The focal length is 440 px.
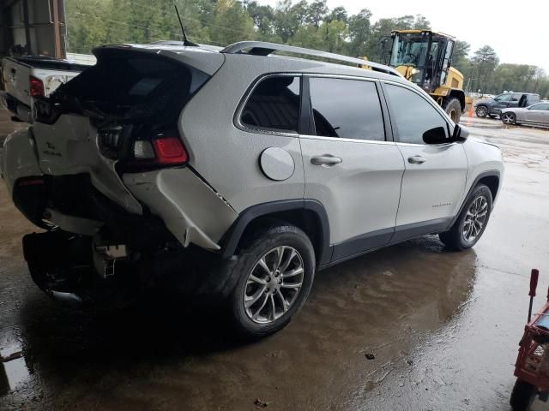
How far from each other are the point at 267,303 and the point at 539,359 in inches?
59.9

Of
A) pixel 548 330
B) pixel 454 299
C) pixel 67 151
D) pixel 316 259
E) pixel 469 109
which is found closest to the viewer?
pixel 548 330

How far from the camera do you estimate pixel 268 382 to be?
8.27ft

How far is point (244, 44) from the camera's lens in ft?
8.89

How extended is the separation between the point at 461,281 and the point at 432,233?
1.69 ft

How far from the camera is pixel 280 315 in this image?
2.94 m

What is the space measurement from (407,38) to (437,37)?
3.18 feet

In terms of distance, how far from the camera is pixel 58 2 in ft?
47.0

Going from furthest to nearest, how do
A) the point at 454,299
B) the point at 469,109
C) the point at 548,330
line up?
the point at 469,109, the point at 454,299, the point at 548,330

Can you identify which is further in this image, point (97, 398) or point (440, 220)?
point (440, 220)

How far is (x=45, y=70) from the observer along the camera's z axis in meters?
7.05

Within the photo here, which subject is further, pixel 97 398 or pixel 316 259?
pixel 316 259

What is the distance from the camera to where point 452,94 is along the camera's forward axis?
15203 mm

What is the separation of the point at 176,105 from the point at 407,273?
281 cm

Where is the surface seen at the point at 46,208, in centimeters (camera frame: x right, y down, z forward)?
(-148, 2, 289)

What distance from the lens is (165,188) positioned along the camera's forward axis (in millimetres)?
2254

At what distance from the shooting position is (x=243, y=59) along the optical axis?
261 cm

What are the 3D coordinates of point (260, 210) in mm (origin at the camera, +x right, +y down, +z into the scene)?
(-82, 27, 2580)

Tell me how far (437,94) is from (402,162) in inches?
488

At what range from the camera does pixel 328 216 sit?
9.95 feet

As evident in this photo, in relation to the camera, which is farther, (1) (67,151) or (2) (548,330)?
(1) (67,151)

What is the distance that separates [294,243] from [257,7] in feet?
258

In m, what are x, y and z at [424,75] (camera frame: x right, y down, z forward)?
(4.90, -4.25, 14.52)
